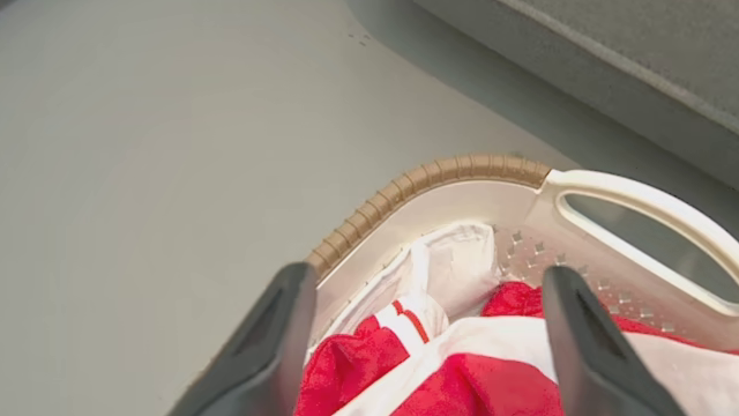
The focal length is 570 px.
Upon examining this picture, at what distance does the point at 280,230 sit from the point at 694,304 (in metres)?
0.260

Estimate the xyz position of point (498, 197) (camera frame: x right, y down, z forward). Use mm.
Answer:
(60, -5, 264)

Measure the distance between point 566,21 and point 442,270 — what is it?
0.560 ft

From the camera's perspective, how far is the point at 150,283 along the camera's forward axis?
0.374 meters

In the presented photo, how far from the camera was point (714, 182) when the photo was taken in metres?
0.402

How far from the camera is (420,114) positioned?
1.461 ft

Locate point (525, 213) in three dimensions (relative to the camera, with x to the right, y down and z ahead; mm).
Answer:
(73, 2, 265)

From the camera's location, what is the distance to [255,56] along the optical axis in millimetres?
480

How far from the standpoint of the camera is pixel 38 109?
45.0cm

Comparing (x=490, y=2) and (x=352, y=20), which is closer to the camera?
(x=490, y=2)

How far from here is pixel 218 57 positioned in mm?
480

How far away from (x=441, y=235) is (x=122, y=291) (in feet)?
0.720

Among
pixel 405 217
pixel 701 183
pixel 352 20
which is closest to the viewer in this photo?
pixel 405 217

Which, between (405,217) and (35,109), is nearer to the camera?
(405,217)

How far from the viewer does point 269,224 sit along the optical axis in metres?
0.397

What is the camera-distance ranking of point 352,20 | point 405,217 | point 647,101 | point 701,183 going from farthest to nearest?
point 352,20 > point 701,183 > point 647,101 > point 405,217

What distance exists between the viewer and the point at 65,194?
410mm

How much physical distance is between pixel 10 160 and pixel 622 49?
1.356ft

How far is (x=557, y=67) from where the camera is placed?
366 millimetres

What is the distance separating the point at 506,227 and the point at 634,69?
0.132m

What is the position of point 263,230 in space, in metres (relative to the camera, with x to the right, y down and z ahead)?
(-0.071, 0.016, 0.394)

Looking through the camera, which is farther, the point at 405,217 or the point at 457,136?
the point at 457,136

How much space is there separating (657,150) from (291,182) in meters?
0.271
